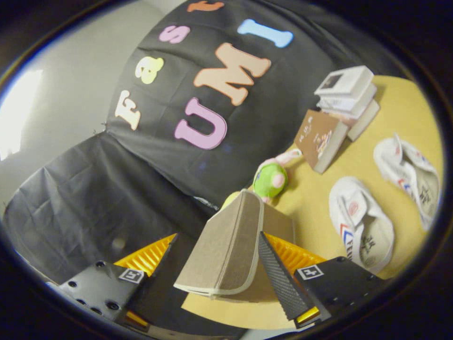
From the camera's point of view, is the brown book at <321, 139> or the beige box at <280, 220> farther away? The brown book sits farther back.
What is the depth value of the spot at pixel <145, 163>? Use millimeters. I'd estimate 1104 mm.
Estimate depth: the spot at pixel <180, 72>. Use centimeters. Looks like 74.0 cm.
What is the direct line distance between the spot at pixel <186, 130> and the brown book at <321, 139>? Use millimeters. Around 790 mm, point to point.
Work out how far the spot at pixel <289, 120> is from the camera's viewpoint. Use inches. Approximately 30.0 in.
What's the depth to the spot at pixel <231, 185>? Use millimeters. Somewhere near 1057 mm.
